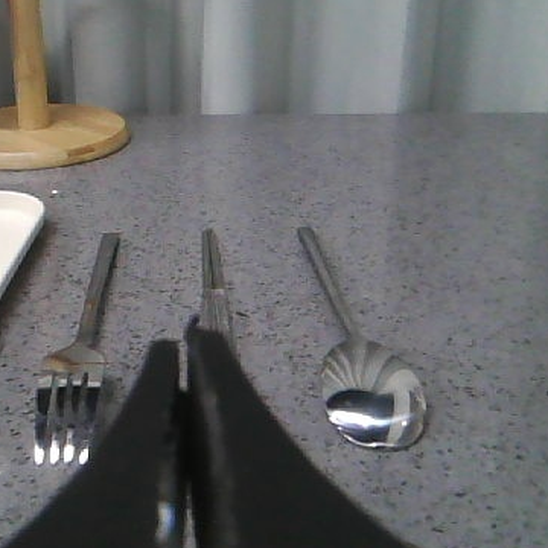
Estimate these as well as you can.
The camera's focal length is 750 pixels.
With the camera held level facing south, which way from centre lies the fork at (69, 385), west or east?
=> east
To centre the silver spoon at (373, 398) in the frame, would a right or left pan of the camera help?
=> right
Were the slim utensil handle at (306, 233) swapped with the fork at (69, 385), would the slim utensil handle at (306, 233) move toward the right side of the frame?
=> no
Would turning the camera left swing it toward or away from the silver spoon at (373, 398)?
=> away from
